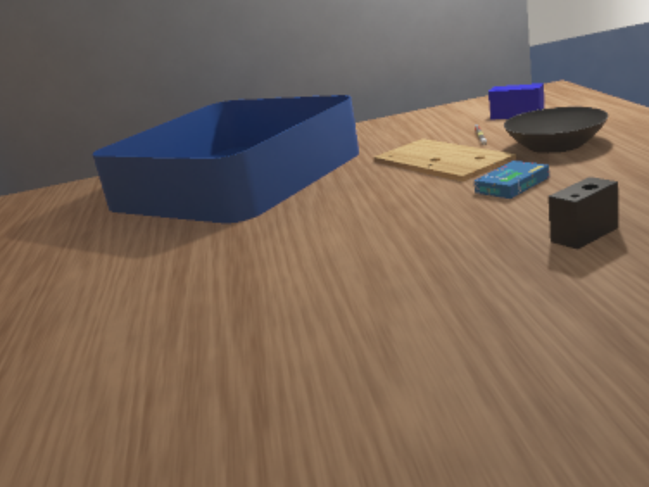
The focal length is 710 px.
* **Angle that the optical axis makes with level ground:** 22 degrees
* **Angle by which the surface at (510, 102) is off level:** 90 degrees
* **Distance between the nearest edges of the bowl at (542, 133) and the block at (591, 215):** 8 inches
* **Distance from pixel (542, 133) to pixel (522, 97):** 9 inches
